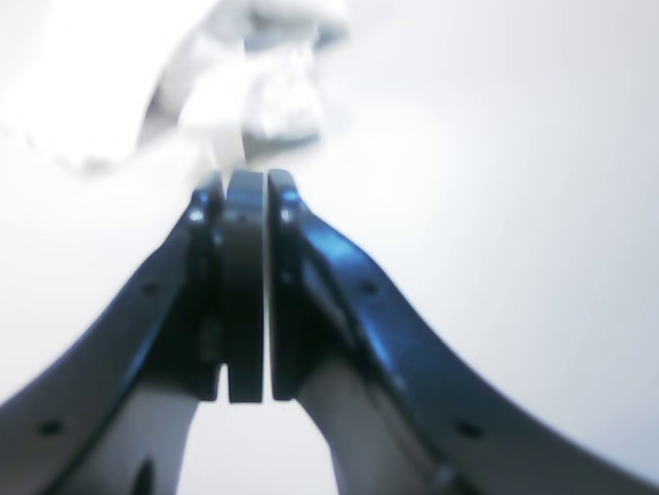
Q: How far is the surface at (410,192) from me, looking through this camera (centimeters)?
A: 29.4 cm
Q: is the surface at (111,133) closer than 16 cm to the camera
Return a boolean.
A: false
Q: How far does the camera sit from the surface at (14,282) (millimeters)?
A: 271 mm
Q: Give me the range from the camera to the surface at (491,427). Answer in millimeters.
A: 61 mm
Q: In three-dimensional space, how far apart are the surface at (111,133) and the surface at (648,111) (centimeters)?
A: 33.8 cm
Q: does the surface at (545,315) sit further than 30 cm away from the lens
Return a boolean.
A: false
